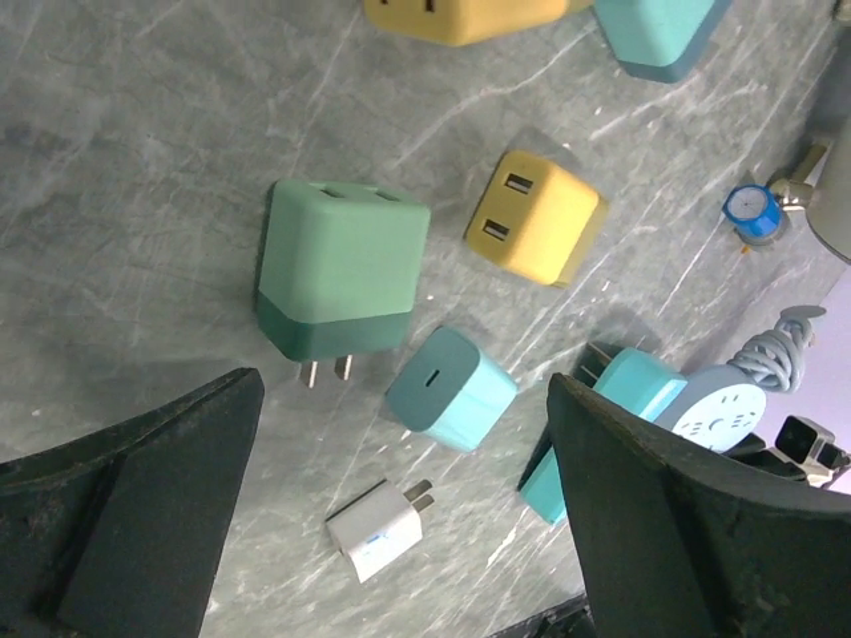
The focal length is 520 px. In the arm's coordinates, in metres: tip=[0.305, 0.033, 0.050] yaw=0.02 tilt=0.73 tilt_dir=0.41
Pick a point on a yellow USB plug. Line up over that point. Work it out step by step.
Yellow USB plug: pixel (539, 218)
Where the gripper would land: (387, 354)
Offset right in the image ≈ 0.066 m
Offset up in the image ≈ 0.027 m
Image right, in the arm's axes = (cos(yaw), sin(yaw)) = (cos(0.02), sin(0.02)) = (1.000, 0.020)
Image up, in the arm's axes = (-sin(yaw), cos(yaw)) = (-0.020, 1.000)
Move = offset right × image right + offset up × image up = 0.066 × (1.000, 0.020) + 0.027 × (-0.020, 1.000) = (0.065, 0.028) m
New position = tip + move = (0.305, 0.033) + (0.065, 0.028) = (0.370, 0.061) m
Length of the move = √(0.065² + 0.028²) = 0.071 m
Lined up to begin with (within 0.02 m)? 0.071 ≥ 0.02, so no
